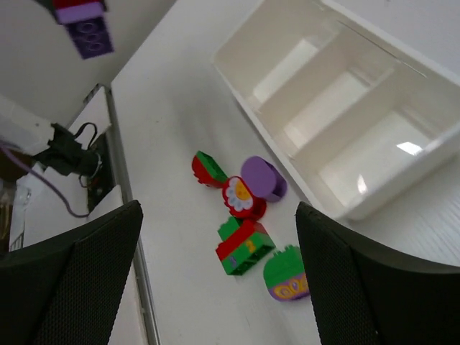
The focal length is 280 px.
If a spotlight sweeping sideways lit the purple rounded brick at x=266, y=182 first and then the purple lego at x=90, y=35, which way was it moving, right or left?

left

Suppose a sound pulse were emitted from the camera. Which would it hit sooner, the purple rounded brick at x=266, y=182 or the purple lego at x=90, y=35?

the purple lego

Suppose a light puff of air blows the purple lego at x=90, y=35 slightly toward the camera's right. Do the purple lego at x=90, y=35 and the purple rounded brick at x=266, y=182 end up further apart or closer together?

closer together

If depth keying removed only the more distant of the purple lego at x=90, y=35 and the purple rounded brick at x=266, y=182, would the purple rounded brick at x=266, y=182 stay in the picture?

no

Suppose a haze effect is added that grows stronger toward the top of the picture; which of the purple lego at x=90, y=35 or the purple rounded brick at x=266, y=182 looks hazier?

the purple lego

